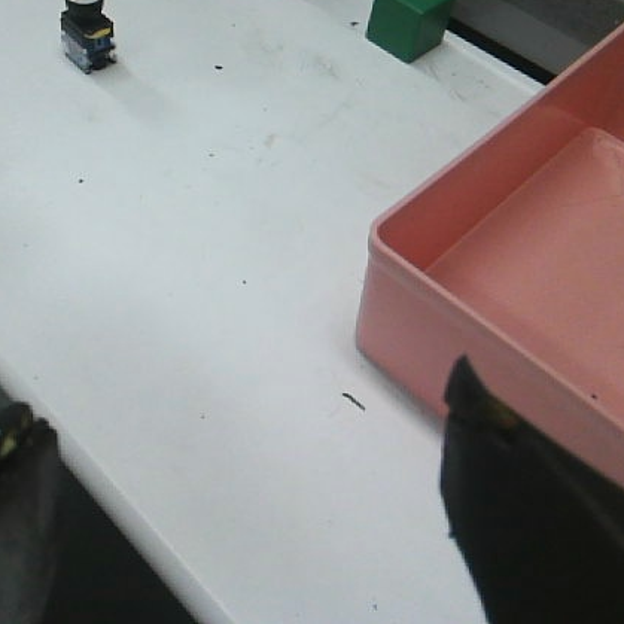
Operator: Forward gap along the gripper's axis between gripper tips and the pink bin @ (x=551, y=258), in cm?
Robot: 36.3 centimeters
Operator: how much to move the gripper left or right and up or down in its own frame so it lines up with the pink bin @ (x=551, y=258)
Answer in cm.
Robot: 20.9 centimeters to the right; 10.8 centimeters down
